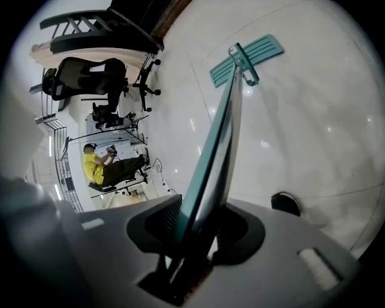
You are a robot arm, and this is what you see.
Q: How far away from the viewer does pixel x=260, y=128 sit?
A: about 11.7 in
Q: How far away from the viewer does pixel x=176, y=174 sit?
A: about 37.1 in
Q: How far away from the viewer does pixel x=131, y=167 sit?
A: about 60.8 in
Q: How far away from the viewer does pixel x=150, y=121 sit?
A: about 48.3 in
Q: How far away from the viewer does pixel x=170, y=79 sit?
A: about 25.8 in
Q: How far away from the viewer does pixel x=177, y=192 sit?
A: about 40.6 in
